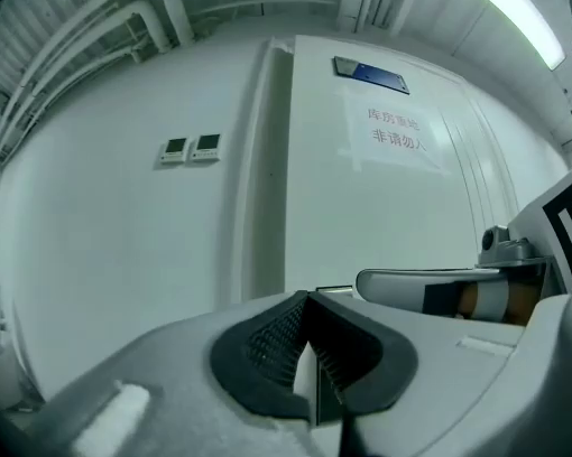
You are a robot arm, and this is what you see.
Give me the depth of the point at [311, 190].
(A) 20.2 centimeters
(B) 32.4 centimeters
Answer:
(B) 32.4 centimeters
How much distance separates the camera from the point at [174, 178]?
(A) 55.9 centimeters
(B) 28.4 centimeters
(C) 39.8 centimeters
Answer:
(C) 39.8 centimeters
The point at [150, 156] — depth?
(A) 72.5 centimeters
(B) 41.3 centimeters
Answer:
(B) 41.3 centimeters
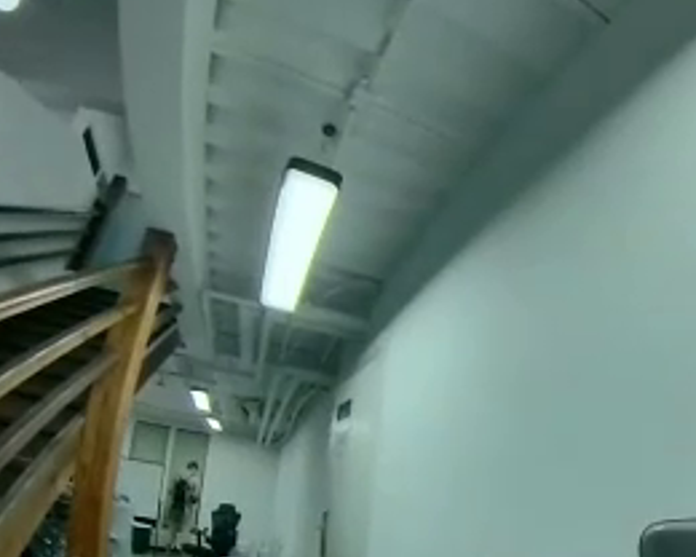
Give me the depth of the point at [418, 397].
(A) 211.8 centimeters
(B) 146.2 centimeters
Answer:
(B) 146.2 centimeters
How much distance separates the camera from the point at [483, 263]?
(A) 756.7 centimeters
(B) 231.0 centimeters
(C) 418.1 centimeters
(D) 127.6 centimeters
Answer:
(D) 127.6 centimeters
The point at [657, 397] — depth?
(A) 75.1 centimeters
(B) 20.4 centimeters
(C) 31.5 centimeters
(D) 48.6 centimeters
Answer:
(D) 48.6 centimeters
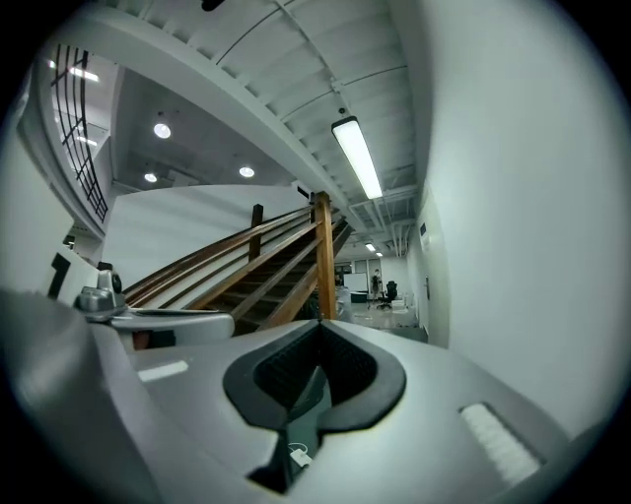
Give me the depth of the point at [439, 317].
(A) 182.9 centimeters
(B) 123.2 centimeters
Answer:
(B) 123.2 centimeters
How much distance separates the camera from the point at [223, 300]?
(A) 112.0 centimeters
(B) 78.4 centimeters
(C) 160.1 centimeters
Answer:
(C) 160.1 centimeters
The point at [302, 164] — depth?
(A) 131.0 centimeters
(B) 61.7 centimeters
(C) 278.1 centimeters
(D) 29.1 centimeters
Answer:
(A) 131.0 centimeters
